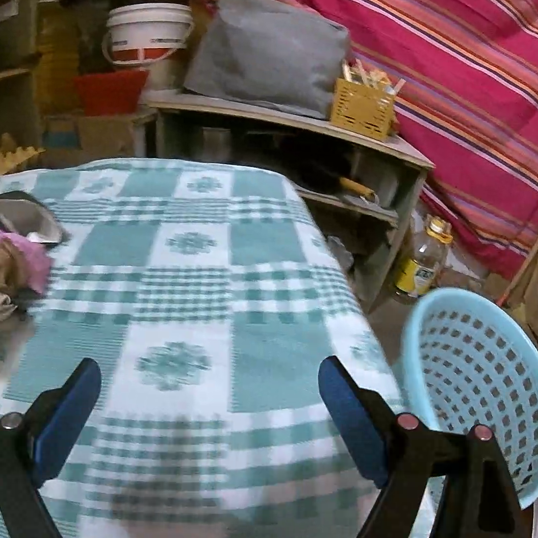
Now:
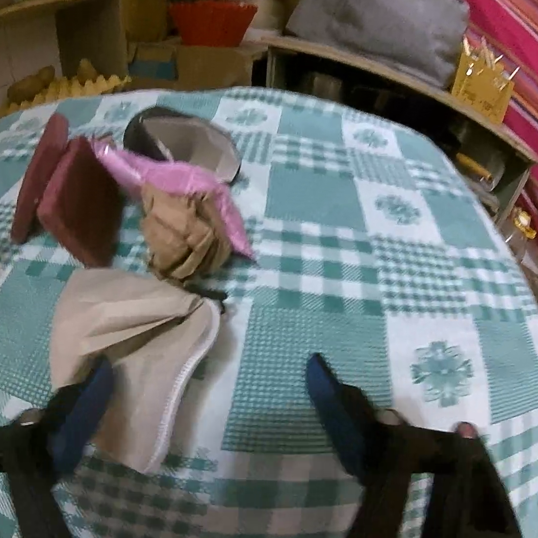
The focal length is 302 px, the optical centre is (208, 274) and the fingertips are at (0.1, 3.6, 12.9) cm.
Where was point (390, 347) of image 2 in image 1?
[124, 346]
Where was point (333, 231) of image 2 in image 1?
[115, 268]
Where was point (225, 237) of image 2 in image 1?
[19, 281]
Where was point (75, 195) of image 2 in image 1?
out of view
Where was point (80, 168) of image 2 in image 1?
out of view
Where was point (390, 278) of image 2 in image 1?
[148, 298]
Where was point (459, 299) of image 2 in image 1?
[221, 308]
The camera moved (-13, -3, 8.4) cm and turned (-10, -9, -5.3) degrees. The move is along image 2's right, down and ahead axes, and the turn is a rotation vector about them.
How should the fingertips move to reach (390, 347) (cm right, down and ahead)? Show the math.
Match in image 1: (124, 346)
Lens distortion: too large to triangulate
Depth ≈ 14.1 cm
Right of the camera ≈ 10.0 cm
Down from the camera ≈ 4.1 cm
From the fingertips = (right, down, depth) - fingertips = (10.0, 4.1, 14.1) - (0.1, 3.6, 12.9) = (9.9, 0.5, 1.2) cm
Is that point where the fingertips would close? no
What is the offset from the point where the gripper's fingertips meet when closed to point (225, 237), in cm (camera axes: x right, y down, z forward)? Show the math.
Match in image 1: (19, 281)
Lens distortion: too large to triangulate
Depth ≈ 15.8 cm
Right of the camera = (x - centre x) · depth / focal length = (225 - 208) · 15.8 / 302 = 0.9 cm
Down from the camera = (y - centre y) · depth / focal length = (237 - 274) · 15.8 / 302 = -1.9 cm
From the fingertips = (right, down, depth) - fingertips = (0.9, -1.9, 15.8) - (0.1, 3.6, 12.9) = (0.8, -5.5, 2.9) cm
Is that point where the fingertips would close? no
